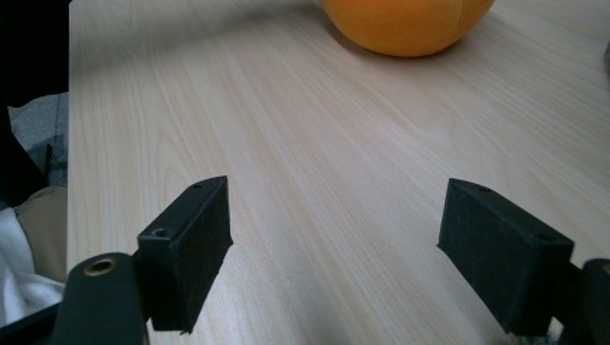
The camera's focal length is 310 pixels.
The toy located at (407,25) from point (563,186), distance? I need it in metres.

0.138

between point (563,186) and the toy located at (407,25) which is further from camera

toy located at (407,25)

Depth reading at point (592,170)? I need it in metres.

0.173

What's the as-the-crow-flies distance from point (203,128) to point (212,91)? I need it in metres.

0.045

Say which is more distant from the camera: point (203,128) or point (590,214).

point (203,128)

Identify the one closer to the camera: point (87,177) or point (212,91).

point (87,177)

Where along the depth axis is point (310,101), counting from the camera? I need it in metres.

0.239

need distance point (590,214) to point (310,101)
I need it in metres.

0.180

